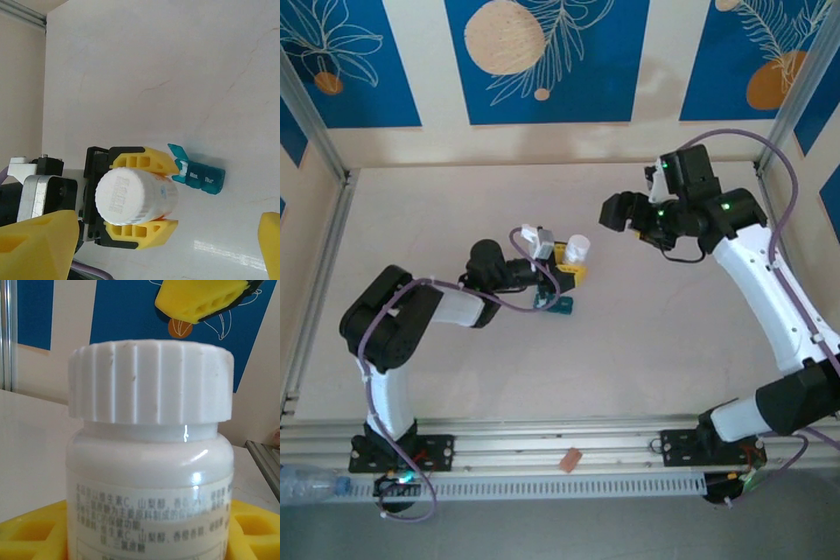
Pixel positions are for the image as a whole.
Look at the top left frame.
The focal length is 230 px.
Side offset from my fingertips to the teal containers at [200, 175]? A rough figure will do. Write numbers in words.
Right: fifty-two millimetres
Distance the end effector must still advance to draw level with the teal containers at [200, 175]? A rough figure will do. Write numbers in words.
Two hundred thirty-two millimetres
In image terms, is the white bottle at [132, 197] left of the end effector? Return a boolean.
True
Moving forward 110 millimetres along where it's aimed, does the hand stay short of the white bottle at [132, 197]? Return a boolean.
False
